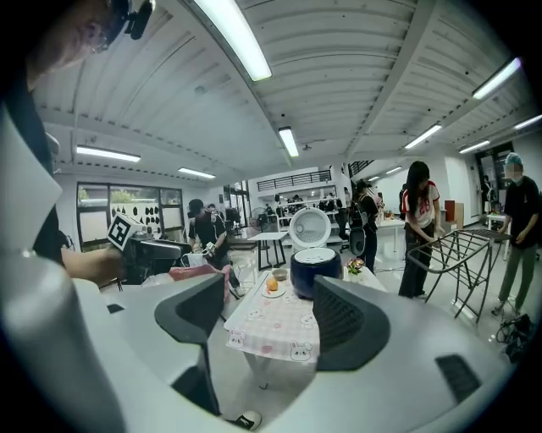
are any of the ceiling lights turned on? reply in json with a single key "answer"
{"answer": "yes"}

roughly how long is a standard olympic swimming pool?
an olympic swimming pool is 50 metres long.

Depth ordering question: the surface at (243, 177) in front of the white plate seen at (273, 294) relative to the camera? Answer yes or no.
no

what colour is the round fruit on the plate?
orange

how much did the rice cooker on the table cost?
can't tell from the photo

